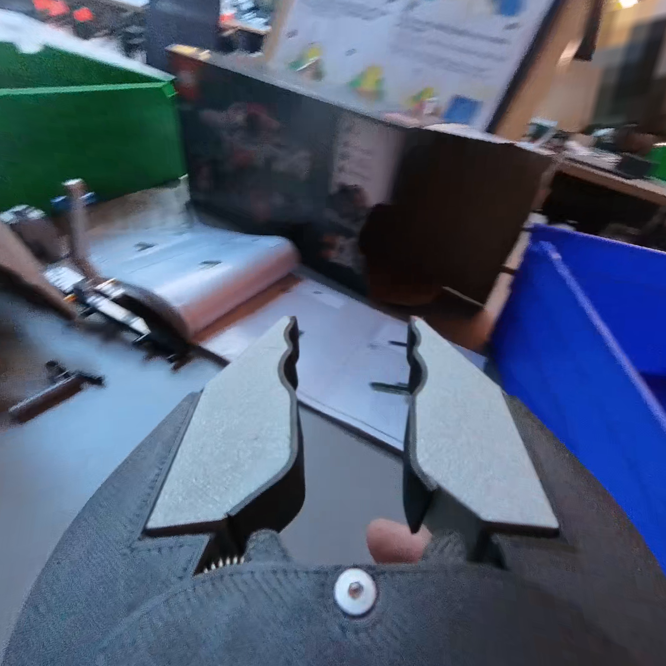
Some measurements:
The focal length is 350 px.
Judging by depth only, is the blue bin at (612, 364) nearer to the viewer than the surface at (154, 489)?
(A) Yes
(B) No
B

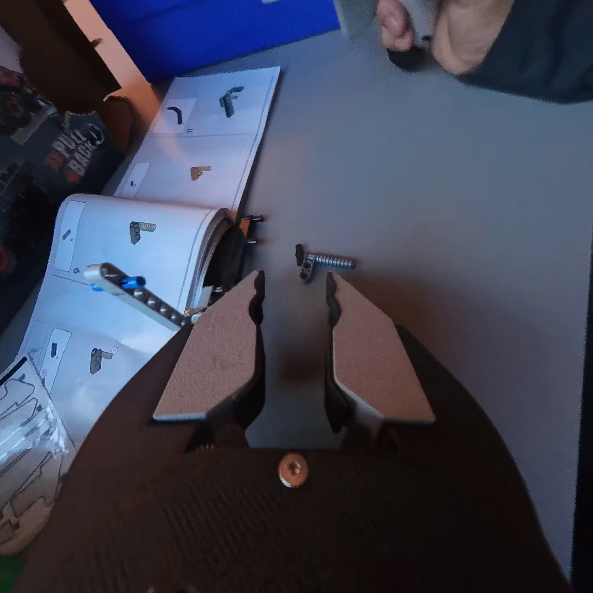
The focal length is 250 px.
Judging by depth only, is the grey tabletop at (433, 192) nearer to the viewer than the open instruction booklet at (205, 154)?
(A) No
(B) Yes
B

